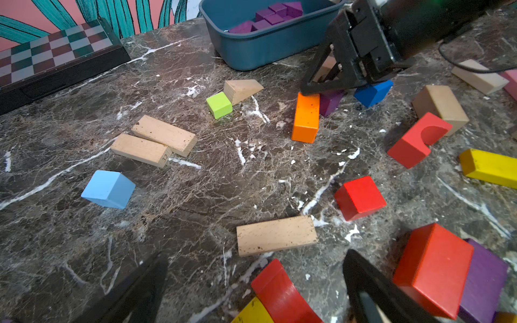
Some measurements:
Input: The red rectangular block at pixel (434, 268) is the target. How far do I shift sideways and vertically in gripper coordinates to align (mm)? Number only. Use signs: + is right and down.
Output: (140, 49)
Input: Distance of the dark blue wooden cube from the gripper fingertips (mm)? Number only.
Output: 262
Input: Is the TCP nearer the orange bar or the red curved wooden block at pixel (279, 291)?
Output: red curved wooden block
